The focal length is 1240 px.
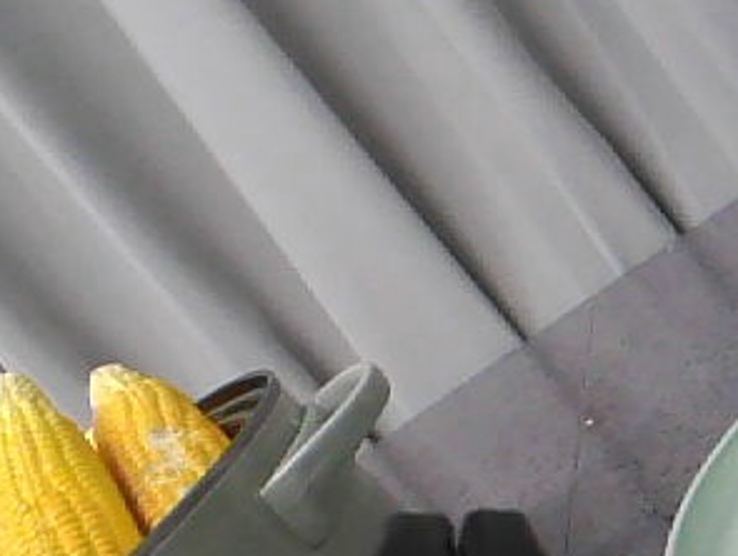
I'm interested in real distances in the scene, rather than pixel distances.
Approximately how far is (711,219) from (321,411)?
40.5cm

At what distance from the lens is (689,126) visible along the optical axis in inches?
29.94

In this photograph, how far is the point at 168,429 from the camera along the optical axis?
47.6cm

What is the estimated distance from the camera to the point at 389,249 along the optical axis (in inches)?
31.79

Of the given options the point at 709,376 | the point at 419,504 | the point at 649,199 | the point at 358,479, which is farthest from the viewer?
the point at 649,199

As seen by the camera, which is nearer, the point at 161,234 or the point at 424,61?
the point at 424,61

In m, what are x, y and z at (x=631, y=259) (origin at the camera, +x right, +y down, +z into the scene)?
(0.168, -0.012, 0.783)

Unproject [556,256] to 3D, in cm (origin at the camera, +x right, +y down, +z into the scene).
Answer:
(12.2, -1.4, 80.2)

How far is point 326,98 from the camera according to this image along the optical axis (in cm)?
79.2

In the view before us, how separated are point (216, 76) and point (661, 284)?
0.31 m

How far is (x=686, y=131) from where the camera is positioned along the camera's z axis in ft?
2.50

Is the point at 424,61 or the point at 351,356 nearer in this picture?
the point at 424,61

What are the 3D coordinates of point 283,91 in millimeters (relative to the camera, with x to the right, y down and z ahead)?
(-53, -117, 784)

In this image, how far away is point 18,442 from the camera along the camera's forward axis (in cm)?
45.8

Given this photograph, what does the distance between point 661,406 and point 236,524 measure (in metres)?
0.26

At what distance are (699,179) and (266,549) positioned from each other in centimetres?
48.9

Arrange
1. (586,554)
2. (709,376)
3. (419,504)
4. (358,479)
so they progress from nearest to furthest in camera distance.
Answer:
(358,479) < (586,554) < (709,376) < (419,504)

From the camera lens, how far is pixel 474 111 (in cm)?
78.2

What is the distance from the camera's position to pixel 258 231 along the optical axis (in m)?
0.83

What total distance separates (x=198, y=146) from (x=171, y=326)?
0.435 ft

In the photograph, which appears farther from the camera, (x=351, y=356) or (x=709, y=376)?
(x=351, y=356)

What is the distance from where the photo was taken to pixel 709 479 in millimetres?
398

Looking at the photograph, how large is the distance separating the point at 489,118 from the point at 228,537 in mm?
469
